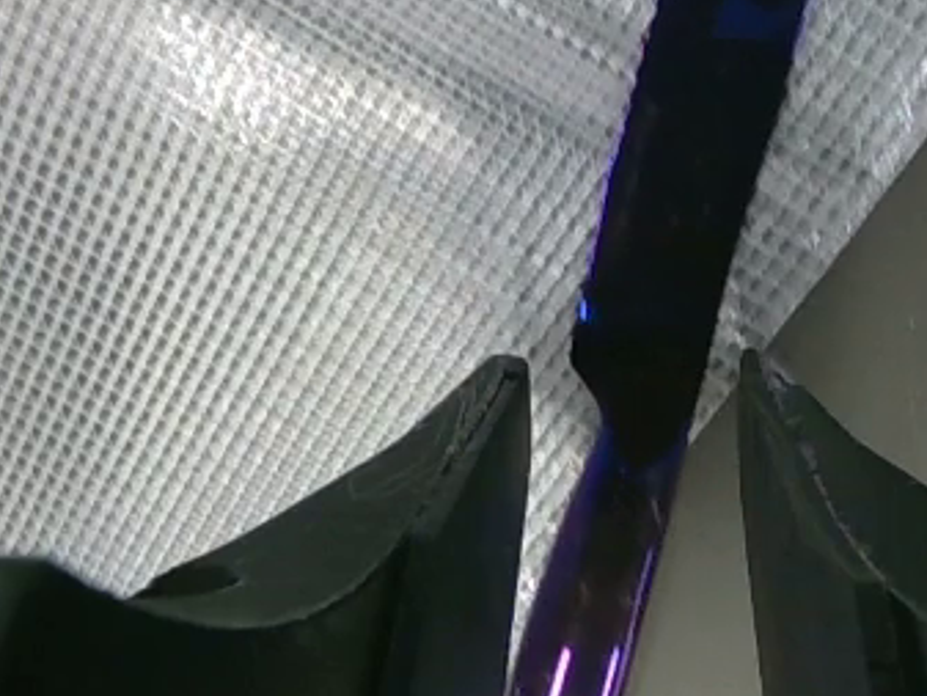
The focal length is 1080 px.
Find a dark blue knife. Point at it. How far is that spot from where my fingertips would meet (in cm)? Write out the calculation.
Where the fingertips would meet: at (628, 377), depth ≈ 14.9 cm
Dark blue knife: at (708, 92), depth ≈ 13.8 cm
Ahead = object depth - fingertip depth = 13.8 - 14.9 = -1.1 cm
Right of the fingertips ≈ 1.0 cm
Down from the fingertips ≈ -3.8 cm
Straight-line distance = sqrt(ahead^2 + right^2 + down^2) = sqrt((-1.1)^2 + 1.0^2 + (-3.8)^2) = 4.1 cm
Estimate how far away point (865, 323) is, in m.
0.15
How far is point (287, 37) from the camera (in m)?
0.14
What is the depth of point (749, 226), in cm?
14.5
